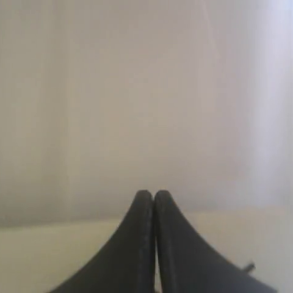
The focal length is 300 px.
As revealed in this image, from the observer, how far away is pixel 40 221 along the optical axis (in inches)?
33.87

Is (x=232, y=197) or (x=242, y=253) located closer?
(x=242, y=253)

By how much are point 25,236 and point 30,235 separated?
0.035 ft

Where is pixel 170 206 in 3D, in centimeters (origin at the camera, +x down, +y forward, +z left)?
(2.2, 11.0, -0.9)

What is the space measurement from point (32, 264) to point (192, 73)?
56.2cm

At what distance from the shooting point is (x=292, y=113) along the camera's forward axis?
0.78 metres

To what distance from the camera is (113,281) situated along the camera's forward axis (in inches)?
2.63

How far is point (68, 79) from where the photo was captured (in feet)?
2.56

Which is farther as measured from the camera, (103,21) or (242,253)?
(103,21)

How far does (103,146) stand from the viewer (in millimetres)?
815

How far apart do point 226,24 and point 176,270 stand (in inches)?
30.44

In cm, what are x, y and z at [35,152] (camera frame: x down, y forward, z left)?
(1.5, 82.6, 30.4)

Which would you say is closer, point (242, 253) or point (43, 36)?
point (242, 253)

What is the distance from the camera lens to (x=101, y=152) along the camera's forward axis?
81.9 cm

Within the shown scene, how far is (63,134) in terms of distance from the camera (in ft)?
2.67

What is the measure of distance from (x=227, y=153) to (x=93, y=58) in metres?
0.43

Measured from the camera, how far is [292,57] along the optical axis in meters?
0.75
